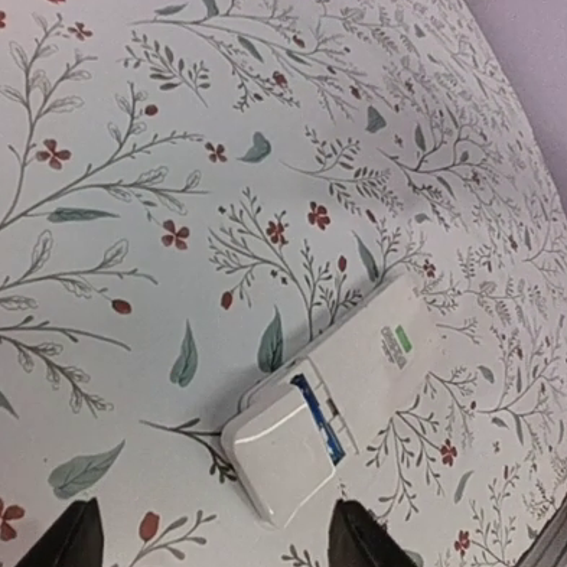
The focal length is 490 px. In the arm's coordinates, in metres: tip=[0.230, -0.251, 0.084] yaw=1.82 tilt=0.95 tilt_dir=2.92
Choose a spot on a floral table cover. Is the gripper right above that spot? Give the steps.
Floral table cover: at (82, 173)
Going straight down, the gripper lands at: (90, 496)
Gap right in the picture ≈ -0.014 m
Gap up in the picture ≈ 0.125 m
Picture right, in the arm's axes = (cos(yaw), sin(yaw)) = (cos(1.82), sin(1.82)) = (-0.247, 0.969)
Picture up, in the arm's axes = (-sin(yaw), cos(yaw)) = (-0.969, -0.247)
Move = gap right × picture right + gap up × picture up = -0.014 × (-0.247, 0.969) + 0.125 × (-0.969, -0.247) = (-0.118, -0.044) m
Goal = tip + move = (0.230, -0.251) + (-0.118, -0.044) = (0.112, -0.295) m
Distance to move = √((-0.118)² + (-0.044)²) = 0.126 m
Lined up (within 0.02 m)? 0.126 ≥ 0.02, so no
